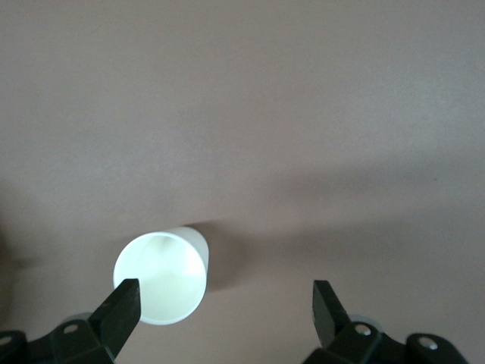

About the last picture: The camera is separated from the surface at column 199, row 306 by 326 mm.
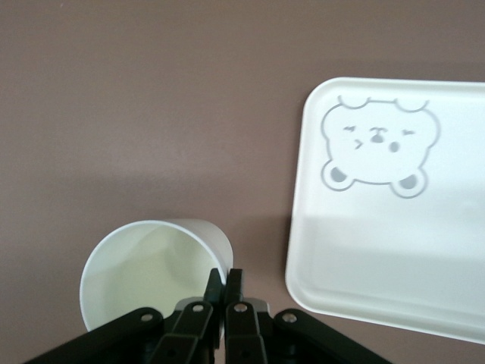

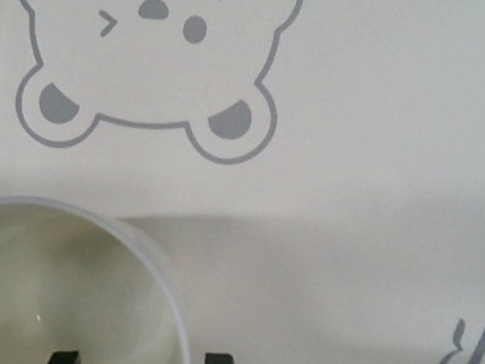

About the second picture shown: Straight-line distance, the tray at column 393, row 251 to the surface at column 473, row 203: 79 mm.
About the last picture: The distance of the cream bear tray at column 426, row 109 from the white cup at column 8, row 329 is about 157 mm.
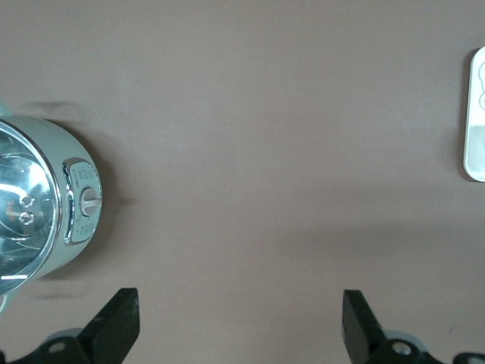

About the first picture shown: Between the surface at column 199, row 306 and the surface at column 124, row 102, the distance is 240 mm.
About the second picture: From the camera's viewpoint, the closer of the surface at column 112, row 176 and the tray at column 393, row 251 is the tray at column 393, row 251.
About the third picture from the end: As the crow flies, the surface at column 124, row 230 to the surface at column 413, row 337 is 277 mm.
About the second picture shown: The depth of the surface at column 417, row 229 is 267 mm.
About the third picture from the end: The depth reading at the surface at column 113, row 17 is 329 mm.
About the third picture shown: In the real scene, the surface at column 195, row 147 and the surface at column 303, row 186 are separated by 40 mm, point to point.
